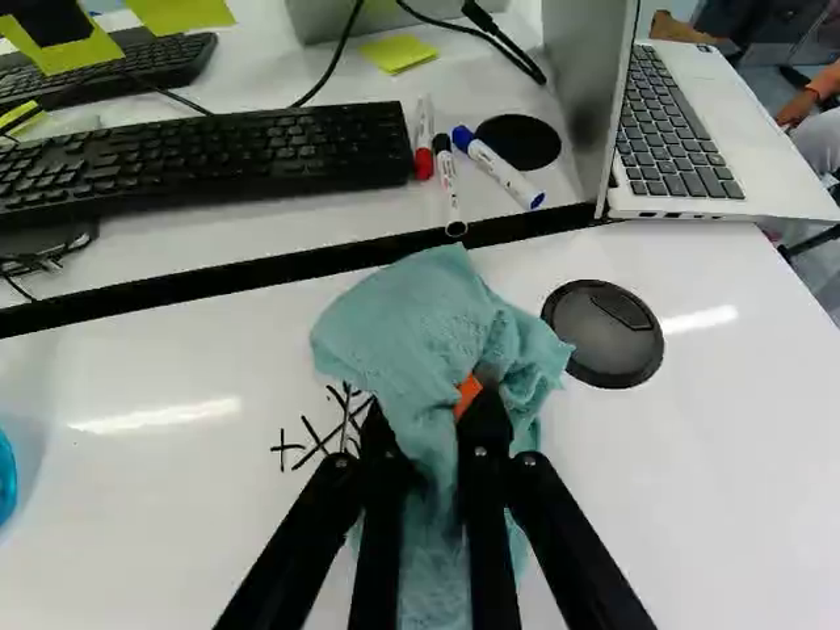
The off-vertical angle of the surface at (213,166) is 86 deg.
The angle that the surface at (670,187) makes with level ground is 4 deg.
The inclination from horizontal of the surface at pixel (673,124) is 1 deg.
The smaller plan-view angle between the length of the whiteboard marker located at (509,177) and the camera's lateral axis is 55 deg.
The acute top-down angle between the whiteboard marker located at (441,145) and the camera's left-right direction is 85 deg.
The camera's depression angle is 63 deg.
